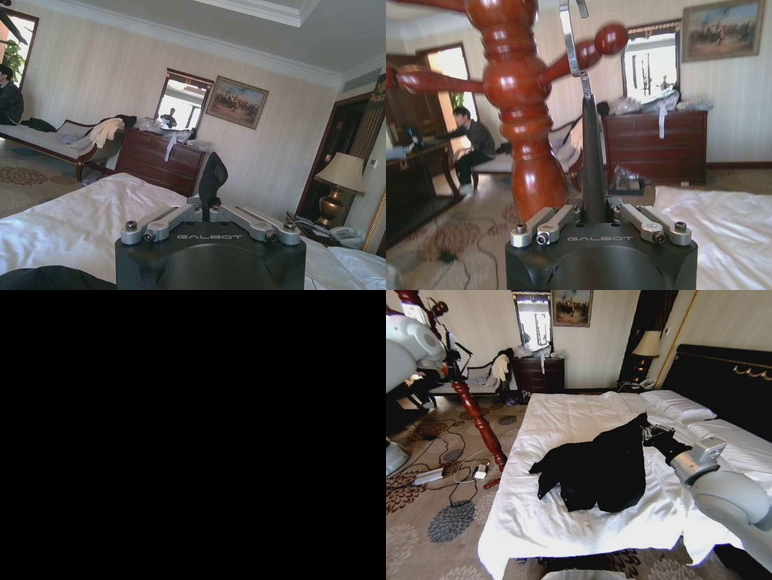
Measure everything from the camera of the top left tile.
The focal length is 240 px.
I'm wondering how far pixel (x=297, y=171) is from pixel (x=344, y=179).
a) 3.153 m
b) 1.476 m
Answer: b) 1.476 m
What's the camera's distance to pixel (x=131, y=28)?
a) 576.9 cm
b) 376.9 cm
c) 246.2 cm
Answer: b) 376.9 cm
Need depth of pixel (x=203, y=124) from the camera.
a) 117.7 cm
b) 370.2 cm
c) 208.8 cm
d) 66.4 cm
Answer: b) 370.2 cm
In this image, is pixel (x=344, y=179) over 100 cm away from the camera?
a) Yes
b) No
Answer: a) Yes
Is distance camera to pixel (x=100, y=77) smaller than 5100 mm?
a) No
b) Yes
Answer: b) Yes
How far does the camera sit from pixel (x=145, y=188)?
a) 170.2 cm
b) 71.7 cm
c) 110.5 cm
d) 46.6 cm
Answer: a) 170.2 cm
